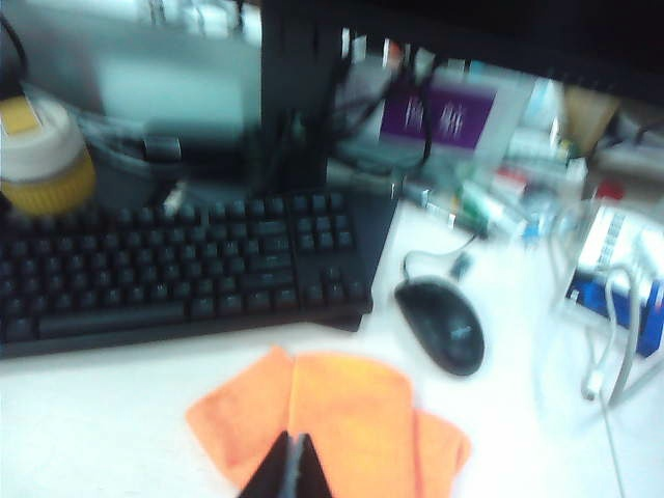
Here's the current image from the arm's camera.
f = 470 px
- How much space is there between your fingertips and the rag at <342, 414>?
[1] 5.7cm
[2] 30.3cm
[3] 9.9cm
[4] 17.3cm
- 2
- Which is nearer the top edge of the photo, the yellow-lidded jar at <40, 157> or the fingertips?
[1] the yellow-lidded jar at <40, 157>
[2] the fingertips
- 1
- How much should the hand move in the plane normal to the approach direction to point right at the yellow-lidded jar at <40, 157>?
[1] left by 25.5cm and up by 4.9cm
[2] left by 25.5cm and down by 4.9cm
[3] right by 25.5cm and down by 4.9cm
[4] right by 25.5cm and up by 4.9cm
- 2
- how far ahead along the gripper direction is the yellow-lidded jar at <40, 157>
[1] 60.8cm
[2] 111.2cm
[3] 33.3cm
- 3
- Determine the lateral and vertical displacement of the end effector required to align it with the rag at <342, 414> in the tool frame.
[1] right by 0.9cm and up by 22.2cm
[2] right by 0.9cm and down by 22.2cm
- 2
